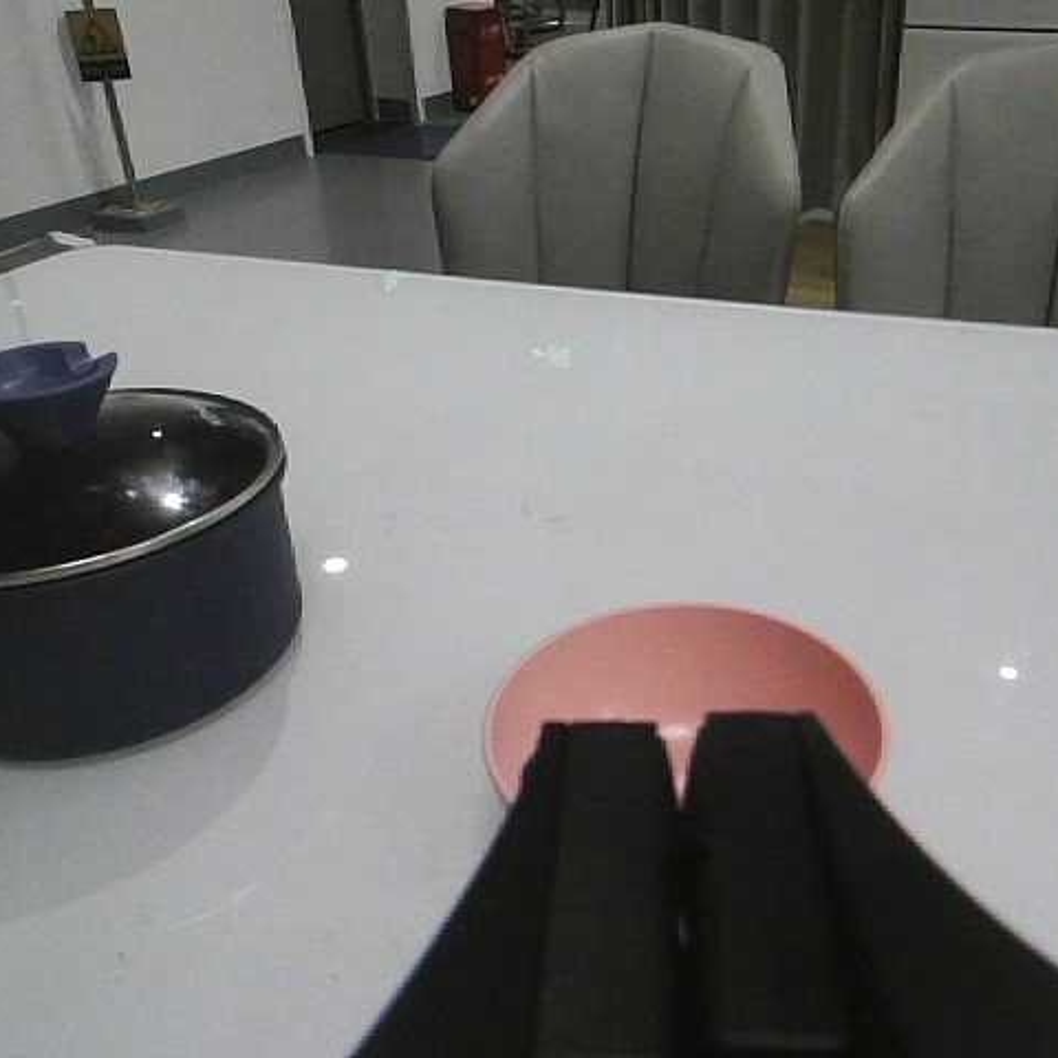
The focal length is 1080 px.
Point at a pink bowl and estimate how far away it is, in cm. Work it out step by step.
Pixel: (664, 662)
Edges: (490, 706), (871, 687)
Apparent size = sqrt((871 - 490)^2 + (706 - 687)^2) = 381 px
True size ≈ 13.6 cm
Distance from the camera = focal length * true size / apparent size = 1080 * 13.6 / 381 = 38.6 cm
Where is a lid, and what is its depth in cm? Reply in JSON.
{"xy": [173, 461], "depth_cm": 46.1}
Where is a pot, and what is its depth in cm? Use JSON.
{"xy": [128, 583], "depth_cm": 40.4}
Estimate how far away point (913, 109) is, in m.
1.24
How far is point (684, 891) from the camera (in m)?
0.10
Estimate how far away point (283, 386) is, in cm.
77.8
